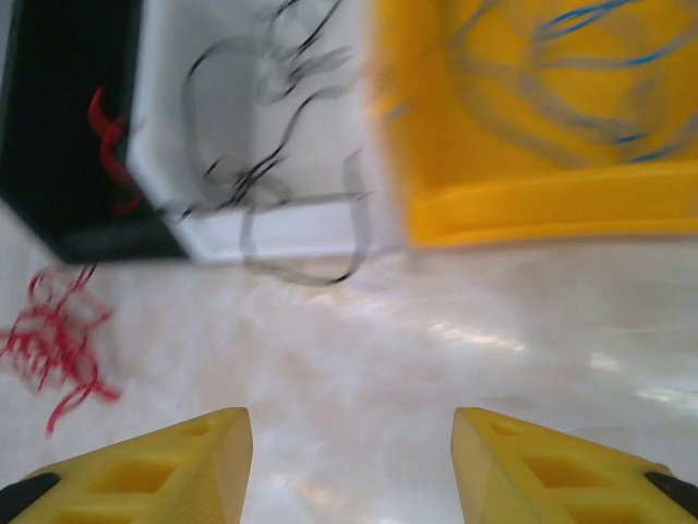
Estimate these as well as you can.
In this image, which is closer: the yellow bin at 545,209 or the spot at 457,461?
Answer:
the spot at 457,461
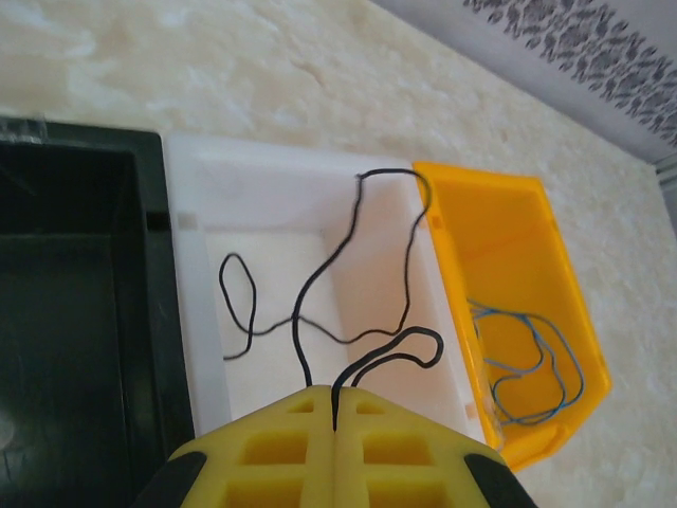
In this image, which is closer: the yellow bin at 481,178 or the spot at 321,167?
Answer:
the spot at 321,167
